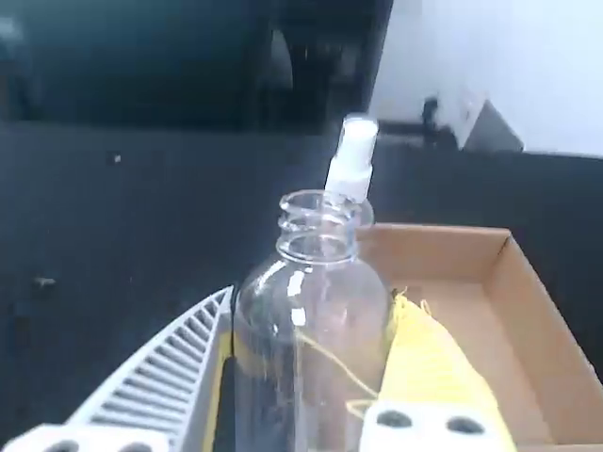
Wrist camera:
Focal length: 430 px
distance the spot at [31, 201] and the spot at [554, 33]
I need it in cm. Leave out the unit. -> 123.4
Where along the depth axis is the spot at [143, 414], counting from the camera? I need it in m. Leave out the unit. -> 0.082
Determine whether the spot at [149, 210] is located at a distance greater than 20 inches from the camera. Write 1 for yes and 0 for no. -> 0
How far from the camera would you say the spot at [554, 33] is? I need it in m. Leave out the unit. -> 1.088
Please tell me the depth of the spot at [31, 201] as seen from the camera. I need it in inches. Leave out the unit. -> 14.8
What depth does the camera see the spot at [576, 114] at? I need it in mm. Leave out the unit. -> 995
